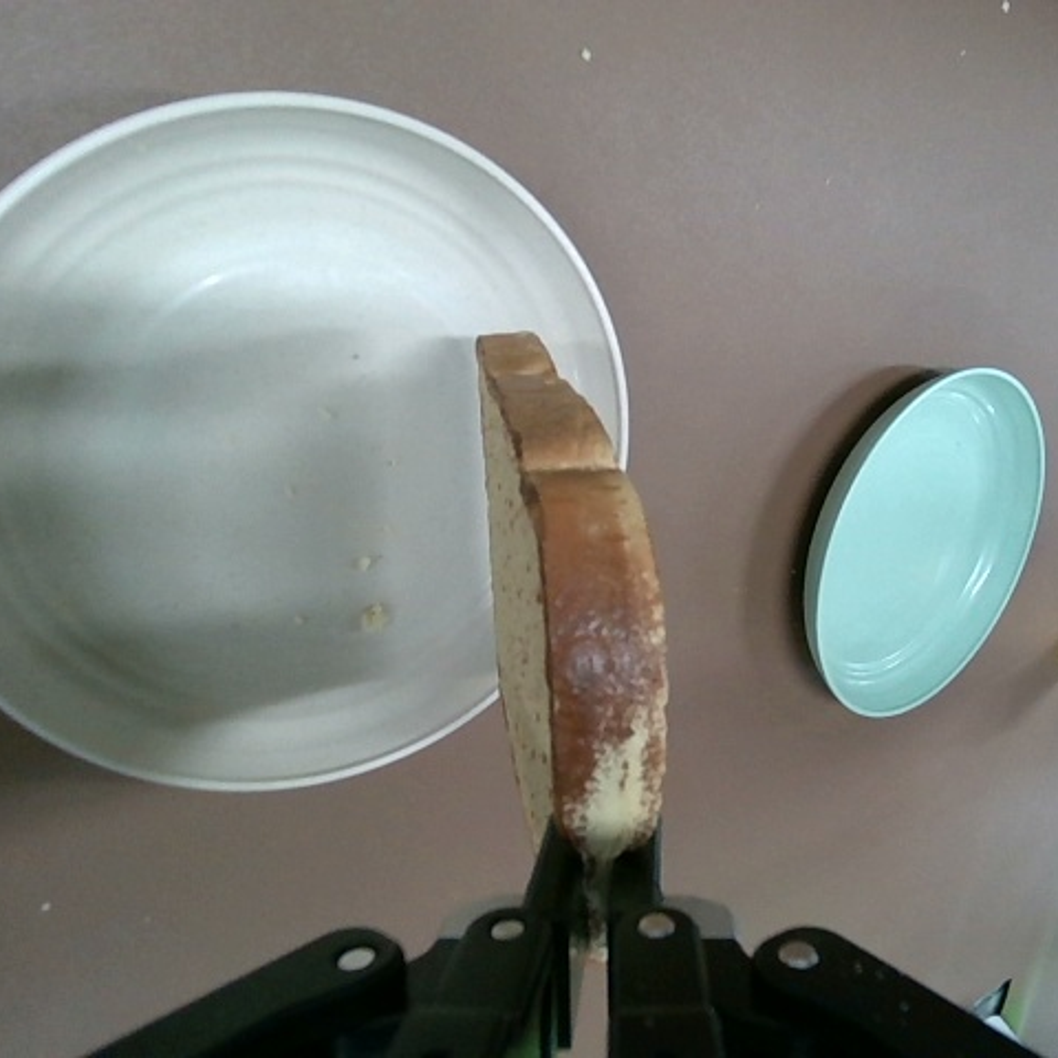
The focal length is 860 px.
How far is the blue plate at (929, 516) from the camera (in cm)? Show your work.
True size ≈ 19.4 cm
Opposite edges: (853, 710), (990, 368)
Size in the image = √((990 − 853)² + (710 − 368)²) = 368 px
Depth = focal length × true size ÷ size in the image = 860 × 19.4 ÷ 368 = 45.3 cm
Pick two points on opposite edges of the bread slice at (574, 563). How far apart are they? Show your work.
True size ≈ 9.0 cm
Opposite edges: (560, 381), (597, 860)
Size in the image = √((597 − 560)² + (860 − 381)²) = 480 px
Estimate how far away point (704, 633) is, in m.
0.403
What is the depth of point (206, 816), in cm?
27.7
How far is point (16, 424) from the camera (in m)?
0.198
